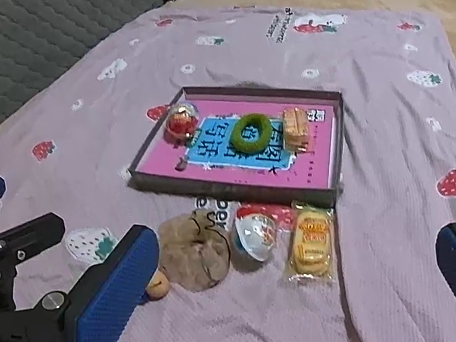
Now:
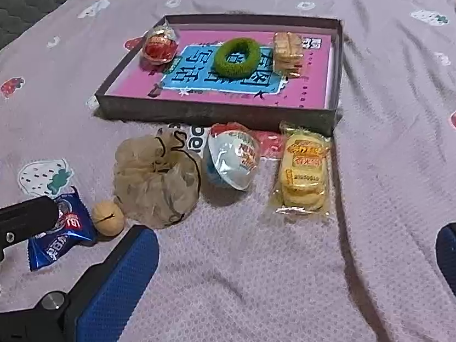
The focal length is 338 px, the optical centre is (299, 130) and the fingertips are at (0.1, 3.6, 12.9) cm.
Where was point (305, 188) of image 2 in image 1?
[313, 259]
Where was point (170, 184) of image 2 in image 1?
[205, 255]
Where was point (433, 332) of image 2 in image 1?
out of view
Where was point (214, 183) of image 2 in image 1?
[241, 256]
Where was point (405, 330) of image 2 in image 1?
out of view
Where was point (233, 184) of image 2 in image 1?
[257, 258]
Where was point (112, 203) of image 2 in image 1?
[159, 272]
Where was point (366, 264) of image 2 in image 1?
[361, 315]
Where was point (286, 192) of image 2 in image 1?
[298, 263]
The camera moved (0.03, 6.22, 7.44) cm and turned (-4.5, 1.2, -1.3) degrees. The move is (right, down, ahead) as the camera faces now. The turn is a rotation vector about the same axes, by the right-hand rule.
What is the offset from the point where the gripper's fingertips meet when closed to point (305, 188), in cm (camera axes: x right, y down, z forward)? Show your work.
In image 1: (313, 259)
Lens distortion: too large to triangulate
Estimated depth ≈ 27.0 cm
Right of the camera = (x - centre x) * depth / focal length = (305 - 299) * 27.0 / 338 = 0.5 cm
Down from the camera = (y - centre y) * depth / focal length = (188 - 130) * 27.0 / 338 = 4.6 cm
From the fingertips = (right, down, depth) - fingertips = (0.5, 4.6, 27.0) - (0.1, 3.6, 12.9) = (0.4, 1.0, 14.1) cm
Is that point where the fingertips would close? no
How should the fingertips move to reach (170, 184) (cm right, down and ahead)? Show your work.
In image 1: (205, 255)
Lens distortion: too large to triangulate
Estimated depth ≈ 26.9 cm
Right of the camera ≈ -10.9 cm
Down from the camera ≈ 4.6 cm
From the fingertips = (right, down, depth) - fingertips = (-10.9, 4.6, 26.9) - (0.1, 3.6, 12.9) = (-11.0, 1.0, 14.0) cm
Is that point where the fingertips would close? no
